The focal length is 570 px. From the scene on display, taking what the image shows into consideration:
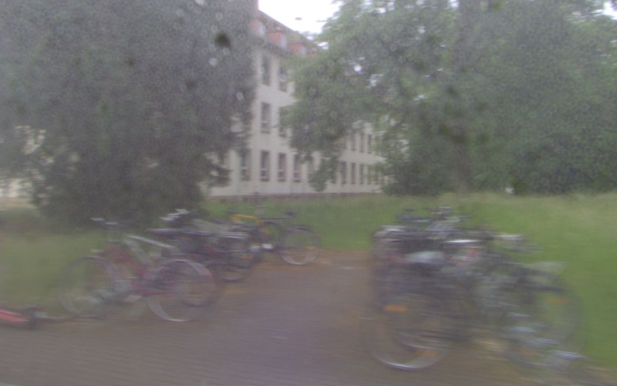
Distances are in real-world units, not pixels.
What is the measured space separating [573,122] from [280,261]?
103 ft

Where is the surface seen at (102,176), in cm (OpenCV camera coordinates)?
(-597, -48, 1610)

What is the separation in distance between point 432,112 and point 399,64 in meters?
3.33

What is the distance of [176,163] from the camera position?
12.4m

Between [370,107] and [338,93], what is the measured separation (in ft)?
5.29

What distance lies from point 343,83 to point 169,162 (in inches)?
686

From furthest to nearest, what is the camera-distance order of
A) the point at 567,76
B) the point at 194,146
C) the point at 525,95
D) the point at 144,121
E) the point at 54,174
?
1. the point at 525,95
2. the point at 567,76
3. the point at 54,174
4. the point at 194,146
5. the point at 144,121

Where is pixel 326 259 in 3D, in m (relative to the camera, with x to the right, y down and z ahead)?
(0.36, 1.30, 11.58)

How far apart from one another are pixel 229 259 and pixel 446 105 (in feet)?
56.2

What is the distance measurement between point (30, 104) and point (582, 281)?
9.89 meters

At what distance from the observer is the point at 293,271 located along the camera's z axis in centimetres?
994

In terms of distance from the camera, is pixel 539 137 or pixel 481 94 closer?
pixel 481 94

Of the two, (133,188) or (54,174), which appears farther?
(54,174)

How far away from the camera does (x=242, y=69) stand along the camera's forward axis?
17519mm

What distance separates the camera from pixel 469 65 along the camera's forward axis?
26.1 meters

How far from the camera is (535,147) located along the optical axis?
41.7 meters

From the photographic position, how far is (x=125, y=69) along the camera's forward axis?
11.9m

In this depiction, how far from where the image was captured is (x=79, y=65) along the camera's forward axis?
11.6m

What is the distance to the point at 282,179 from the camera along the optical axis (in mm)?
45306

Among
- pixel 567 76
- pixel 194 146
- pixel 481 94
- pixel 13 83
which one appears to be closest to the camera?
pixel 13 83

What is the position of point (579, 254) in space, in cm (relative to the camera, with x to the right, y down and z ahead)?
(395, 86, 844)

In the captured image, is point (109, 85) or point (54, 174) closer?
point (109, 85)

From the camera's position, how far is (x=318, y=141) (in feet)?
86.9
